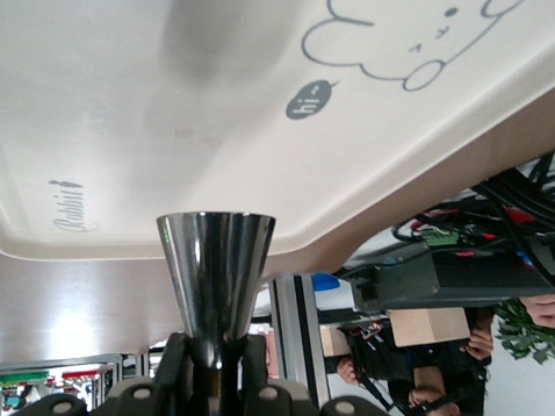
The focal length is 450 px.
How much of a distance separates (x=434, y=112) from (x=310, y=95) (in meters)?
0.06

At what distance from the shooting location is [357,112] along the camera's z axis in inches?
7.80

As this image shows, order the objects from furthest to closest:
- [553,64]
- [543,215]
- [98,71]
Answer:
1. [543,215]
2. [553,64]
3. [98,71]

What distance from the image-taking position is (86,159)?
20.3 cm

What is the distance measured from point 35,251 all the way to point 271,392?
24.9 centimetres

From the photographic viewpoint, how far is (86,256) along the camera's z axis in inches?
12.69

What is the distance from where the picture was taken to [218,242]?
0.14 metres

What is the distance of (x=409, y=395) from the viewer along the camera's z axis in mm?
1794

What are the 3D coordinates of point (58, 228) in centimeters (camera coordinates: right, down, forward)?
(-14.3, 1.3, 28.4)

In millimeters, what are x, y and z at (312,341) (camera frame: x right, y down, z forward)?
(37, 143, 487)

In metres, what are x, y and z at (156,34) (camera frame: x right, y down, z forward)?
(-0.037, -0.053, 0.136)

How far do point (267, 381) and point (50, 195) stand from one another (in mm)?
171

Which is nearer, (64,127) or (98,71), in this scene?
(98,71)

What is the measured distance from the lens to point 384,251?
0.48 m

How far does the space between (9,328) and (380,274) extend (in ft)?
1.94

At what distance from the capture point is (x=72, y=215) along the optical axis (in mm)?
267

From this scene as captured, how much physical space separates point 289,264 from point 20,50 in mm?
350

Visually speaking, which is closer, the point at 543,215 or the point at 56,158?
the point at 56,158

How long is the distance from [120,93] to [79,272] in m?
0.29

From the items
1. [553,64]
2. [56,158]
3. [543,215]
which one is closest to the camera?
[553,64]

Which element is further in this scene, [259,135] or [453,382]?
[453,382]

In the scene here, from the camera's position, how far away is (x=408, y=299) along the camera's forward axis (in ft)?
1.60

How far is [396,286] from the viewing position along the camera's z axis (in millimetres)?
495
